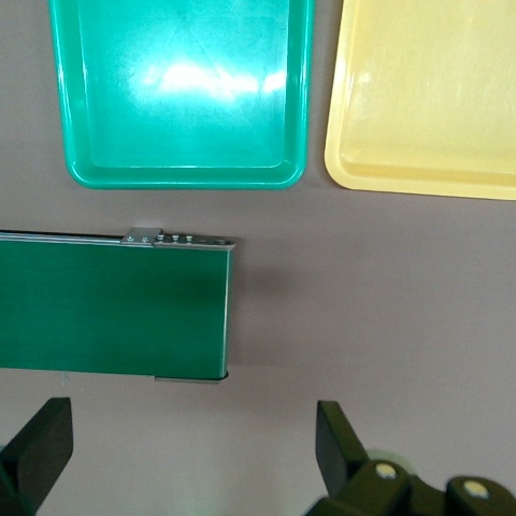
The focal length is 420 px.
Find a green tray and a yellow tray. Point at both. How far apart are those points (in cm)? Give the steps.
Green tray: at (185, 91), depth ≈ 43.4 cm
Yellow tray: at (448, 106), depth ≈ 43.1 cm
Difference across the image ≈ 27.6 cm
Depth difference = 43.4 − 43.1 = 0.3 cm
Distance = √(difference across the image² + depth difference²) = √(27.6² + 0.3²) = 27.6 cm
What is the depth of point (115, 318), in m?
0.442
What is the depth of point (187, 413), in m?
0.556
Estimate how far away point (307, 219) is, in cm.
47.2
